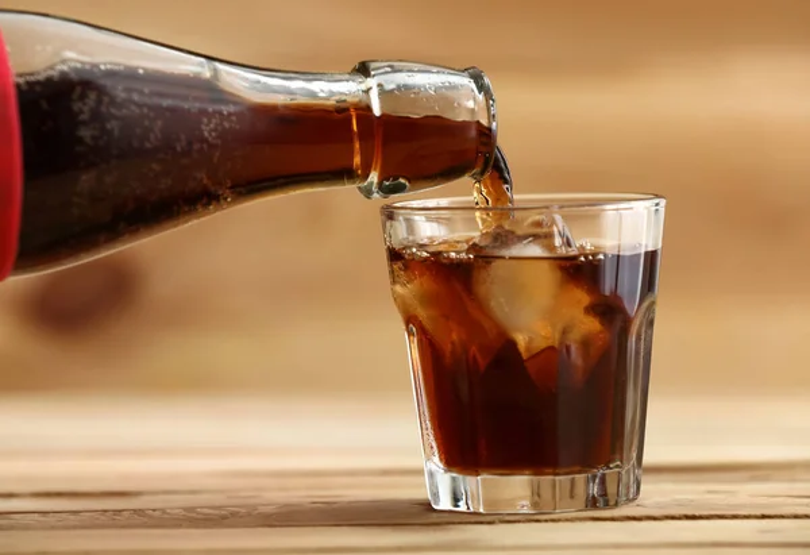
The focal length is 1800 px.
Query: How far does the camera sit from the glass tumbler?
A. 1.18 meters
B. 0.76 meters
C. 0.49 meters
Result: C. 0.49 meters
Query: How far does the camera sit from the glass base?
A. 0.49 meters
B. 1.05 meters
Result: A. 0.49 meters
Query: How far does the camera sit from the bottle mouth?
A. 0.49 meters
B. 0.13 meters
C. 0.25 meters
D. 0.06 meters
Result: A. 0.49 meters
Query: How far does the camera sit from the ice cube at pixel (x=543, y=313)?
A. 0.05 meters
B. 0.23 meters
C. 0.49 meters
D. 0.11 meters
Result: C. 0.49 meters
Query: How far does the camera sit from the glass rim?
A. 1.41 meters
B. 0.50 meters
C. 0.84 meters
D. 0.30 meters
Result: B. 0.50 meters
